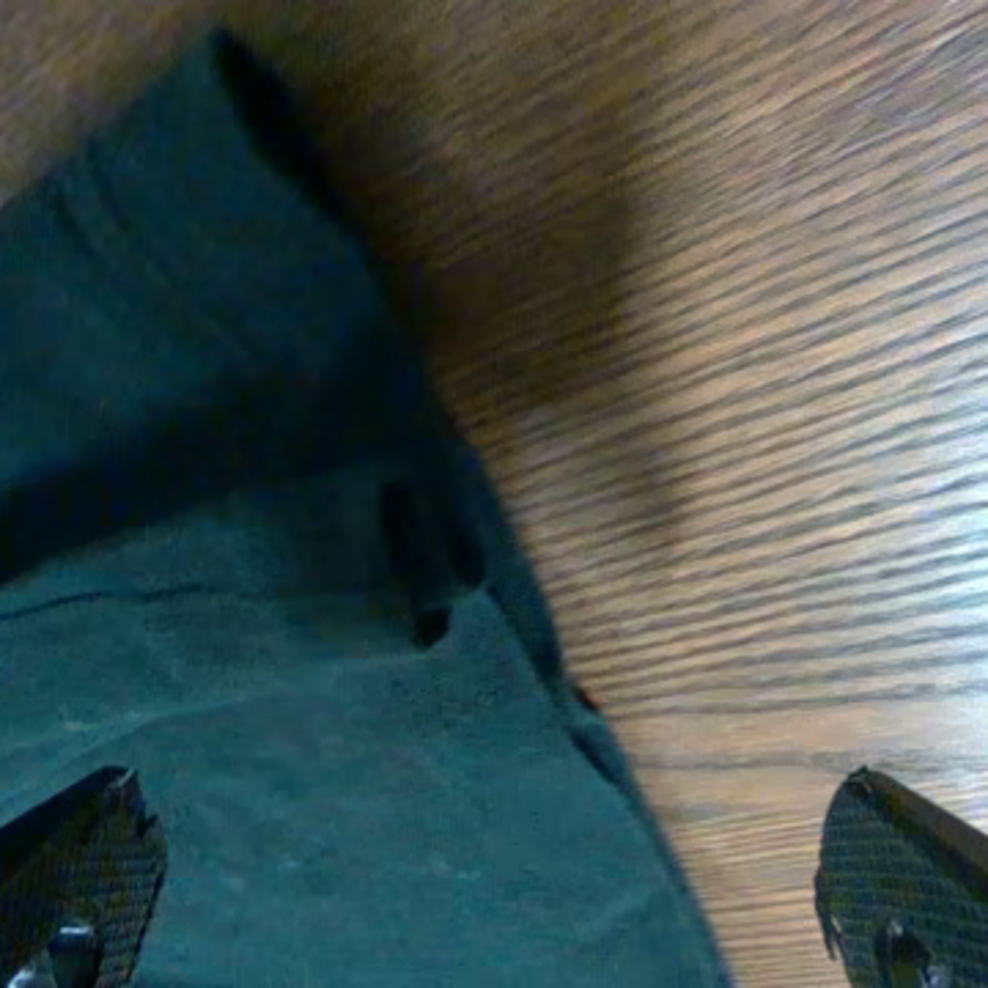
Gripper needs to go left or right to reach the dark cloth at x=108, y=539?
=> left
How far forward is the dark cloth, measured from the fingertips along where the gripper points? (Unit: meters) Roughly is fine. Leave out the unit.
=> 0.05
